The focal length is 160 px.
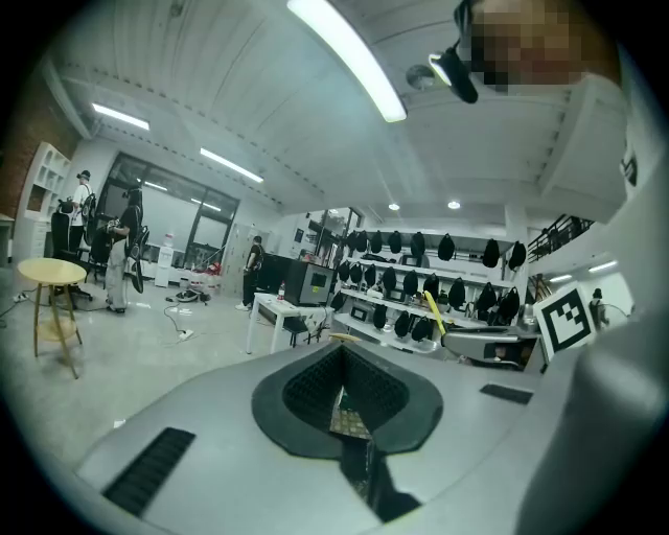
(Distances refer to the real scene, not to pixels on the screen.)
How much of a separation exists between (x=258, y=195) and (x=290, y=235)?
5.109 feet

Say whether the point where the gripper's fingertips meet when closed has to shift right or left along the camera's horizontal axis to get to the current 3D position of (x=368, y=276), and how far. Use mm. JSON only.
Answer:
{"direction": "right", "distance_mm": 339}

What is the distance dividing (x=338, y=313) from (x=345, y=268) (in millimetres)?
661

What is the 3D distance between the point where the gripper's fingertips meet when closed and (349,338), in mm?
1319

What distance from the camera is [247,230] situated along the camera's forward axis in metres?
3.577

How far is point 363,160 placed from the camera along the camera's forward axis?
2.050 metres

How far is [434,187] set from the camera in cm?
215.8

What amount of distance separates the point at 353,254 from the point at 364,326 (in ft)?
3.086

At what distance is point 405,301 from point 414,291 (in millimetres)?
271

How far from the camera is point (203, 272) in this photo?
3.231m

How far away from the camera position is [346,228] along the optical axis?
741.2cm

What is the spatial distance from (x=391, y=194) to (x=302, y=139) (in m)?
1.760

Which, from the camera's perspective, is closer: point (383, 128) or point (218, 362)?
point (218, 362)

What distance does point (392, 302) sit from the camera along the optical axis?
64.31 inches

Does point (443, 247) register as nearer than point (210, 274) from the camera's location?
Yes

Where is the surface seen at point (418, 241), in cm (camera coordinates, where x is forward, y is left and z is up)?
(150.9, -82.6, 23.8)

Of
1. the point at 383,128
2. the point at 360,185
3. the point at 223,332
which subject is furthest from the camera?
the point at 360,185

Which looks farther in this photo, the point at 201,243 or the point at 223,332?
the point at 201,243

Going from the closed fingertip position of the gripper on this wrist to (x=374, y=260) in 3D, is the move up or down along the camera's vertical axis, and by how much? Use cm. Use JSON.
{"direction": "up", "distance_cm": 10.5}

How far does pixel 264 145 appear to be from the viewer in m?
2.037

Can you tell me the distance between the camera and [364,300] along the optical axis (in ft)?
6.658

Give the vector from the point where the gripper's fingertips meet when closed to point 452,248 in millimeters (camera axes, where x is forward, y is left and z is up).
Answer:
(1193, -1071, 213)

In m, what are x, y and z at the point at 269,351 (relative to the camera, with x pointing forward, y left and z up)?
(1.811, 0.899, -1.133)

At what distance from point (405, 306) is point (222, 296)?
12.676ft

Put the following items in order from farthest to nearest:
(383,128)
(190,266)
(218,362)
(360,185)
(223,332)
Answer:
(190,266)
(360,185)
(223,332)
(383,128)
(218,362)

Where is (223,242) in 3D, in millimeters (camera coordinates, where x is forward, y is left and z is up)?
(3670, 3084, 593)

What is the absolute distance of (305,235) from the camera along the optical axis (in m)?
5.437
